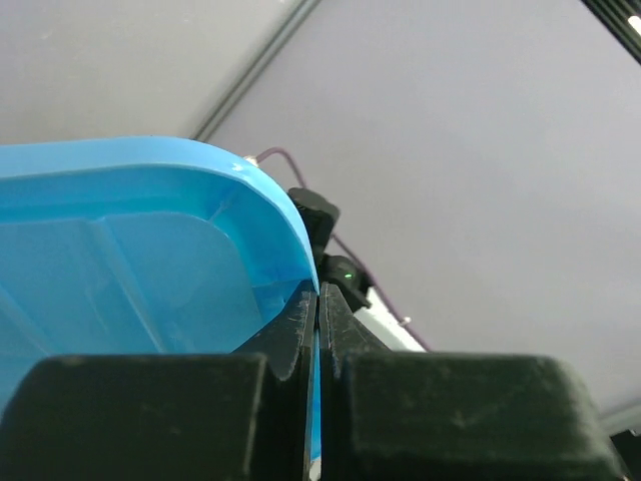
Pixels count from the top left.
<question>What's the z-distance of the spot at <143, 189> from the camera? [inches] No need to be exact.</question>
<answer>About 5 inches.</answer>
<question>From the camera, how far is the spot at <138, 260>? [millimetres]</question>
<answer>145 millimetres.</answer>
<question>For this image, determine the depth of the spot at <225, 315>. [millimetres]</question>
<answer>Depth: 160 millimetres.</answer>
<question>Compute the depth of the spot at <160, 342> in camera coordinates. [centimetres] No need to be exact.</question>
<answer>Looks like 16 centimetres.</answer>
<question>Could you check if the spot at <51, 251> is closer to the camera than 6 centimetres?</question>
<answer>No.</answer>
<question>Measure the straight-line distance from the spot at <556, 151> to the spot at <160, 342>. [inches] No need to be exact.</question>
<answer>~30 inches</answer>
